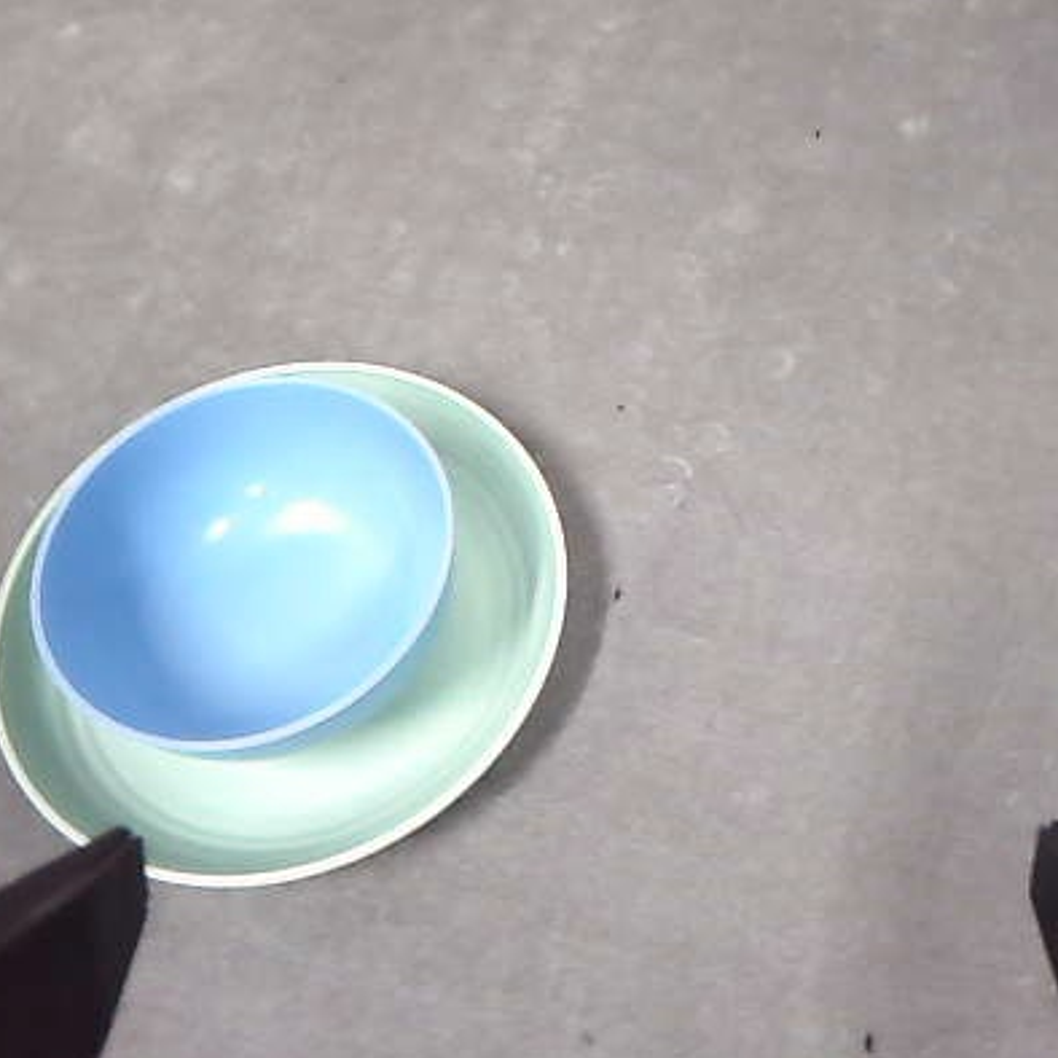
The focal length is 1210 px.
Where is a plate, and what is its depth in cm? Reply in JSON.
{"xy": [490, 659], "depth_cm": 42.3}
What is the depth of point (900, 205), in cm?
50.3
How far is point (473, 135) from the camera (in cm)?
55.0
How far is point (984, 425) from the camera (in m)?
0.447
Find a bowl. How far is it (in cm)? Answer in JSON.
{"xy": [248, 559], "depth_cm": 45.1}
